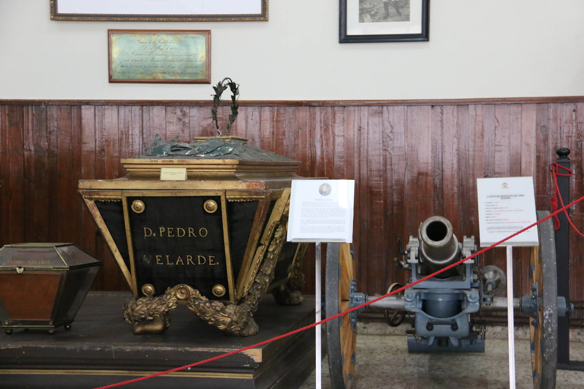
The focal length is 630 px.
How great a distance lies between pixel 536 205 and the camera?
4.71 meters

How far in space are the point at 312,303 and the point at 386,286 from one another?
2.31 feet

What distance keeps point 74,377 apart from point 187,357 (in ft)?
2.07

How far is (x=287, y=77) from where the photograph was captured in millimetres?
4918

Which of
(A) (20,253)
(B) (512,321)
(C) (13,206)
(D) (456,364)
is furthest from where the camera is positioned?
(C) (13,206)

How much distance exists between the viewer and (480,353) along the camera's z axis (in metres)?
4.43

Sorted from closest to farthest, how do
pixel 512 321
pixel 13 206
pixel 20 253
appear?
1. pixel 512 321
2. pixel 20 253
3. pixel 13 206

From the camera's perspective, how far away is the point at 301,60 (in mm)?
4906

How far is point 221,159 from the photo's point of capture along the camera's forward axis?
3320 mm

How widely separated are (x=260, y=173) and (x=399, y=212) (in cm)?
158

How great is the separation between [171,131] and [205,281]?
190cm

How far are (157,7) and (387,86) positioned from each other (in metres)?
1.92

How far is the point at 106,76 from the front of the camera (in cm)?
500

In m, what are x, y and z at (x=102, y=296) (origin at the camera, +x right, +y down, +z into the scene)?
(-1.42, 0.76, 4.68)

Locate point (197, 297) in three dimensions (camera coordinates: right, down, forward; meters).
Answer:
(-0.51, 0.56, 3.38)

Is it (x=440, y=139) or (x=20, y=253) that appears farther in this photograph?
(x=440, y=139)

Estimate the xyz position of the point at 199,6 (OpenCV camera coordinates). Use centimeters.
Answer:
(-73, -148, 493)

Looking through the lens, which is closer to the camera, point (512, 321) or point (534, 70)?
point (512, 321)

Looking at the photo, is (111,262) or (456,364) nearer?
(456,364)

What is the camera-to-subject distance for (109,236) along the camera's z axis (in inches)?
138

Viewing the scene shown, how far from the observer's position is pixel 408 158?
15.7 feet

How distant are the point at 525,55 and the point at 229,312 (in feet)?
9.79

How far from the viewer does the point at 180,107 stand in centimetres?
495
